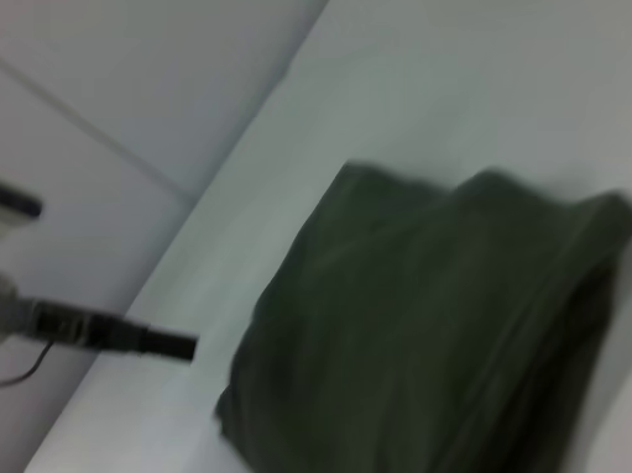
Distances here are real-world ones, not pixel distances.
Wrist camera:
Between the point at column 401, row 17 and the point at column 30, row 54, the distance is 416 mm.
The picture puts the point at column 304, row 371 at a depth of 479 mm.
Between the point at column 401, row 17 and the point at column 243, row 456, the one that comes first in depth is the point at column 243, row 456.
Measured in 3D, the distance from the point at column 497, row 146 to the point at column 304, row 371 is 194 mm.
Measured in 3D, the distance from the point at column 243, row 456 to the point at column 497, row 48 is 353 mm.
